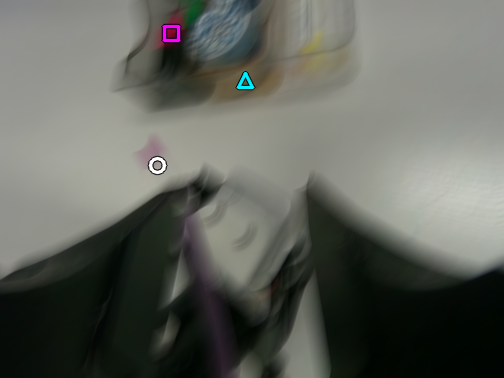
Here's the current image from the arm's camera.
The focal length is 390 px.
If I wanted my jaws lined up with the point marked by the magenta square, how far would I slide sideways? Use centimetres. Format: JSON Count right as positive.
{"right_cm": -9}
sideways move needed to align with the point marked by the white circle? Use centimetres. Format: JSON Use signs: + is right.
{"right_cm": -10}
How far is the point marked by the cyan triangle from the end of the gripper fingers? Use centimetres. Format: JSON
{"result_cm": 27}
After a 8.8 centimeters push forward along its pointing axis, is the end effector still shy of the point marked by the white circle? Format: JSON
{"result": true}
